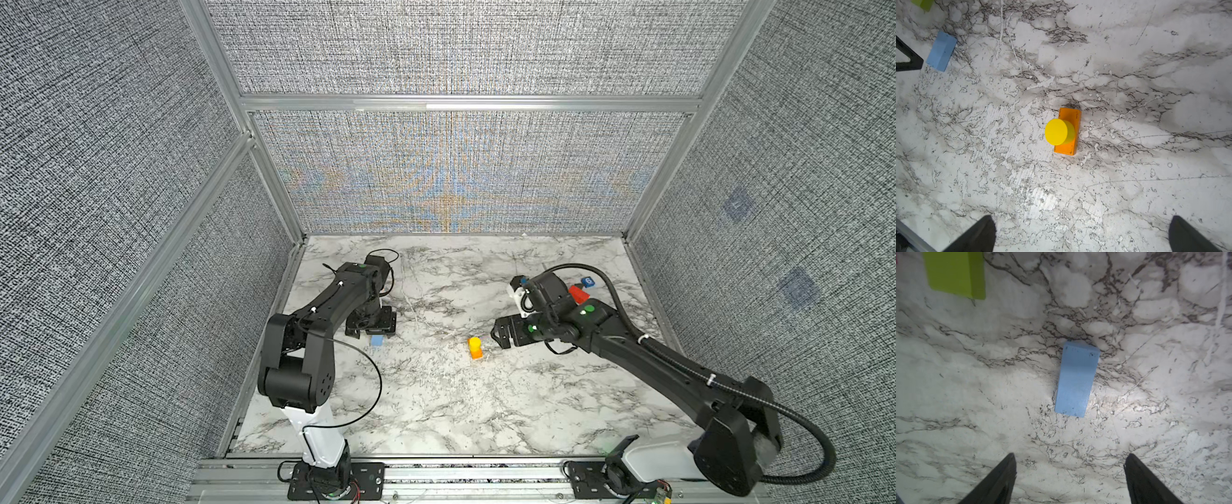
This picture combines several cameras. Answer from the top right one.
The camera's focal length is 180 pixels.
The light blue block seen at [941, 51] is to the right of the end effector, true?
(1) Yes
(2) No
2
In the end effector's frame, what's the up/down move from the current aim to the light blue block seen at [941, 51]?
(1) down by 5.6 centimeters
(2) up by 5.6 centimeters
2
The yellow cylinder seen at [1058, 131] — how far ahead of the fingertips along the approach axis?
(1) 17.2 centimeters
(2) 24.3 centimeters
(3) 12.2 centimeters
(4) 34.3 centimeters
3
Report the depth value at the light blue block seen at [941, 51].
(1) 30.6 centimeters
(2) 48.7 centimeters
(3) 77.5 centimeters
1
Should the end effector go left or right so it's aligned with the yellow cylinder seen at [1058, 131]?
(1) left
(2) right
1
